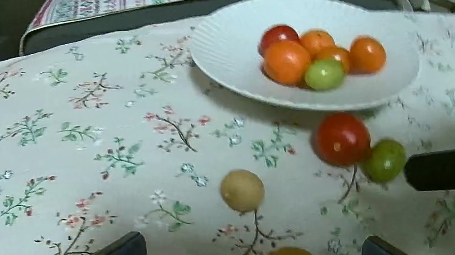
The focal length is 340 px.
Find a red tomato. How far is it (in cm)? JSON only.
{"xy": [343, 136], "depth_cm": 22.6}
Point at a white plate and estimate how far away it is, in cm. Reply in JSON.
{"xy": [225, 42], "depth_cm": 31.2}
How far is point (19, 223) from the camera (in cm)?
19.7
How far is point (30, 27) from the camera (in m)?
0.333
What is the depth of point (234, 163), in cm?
24.0
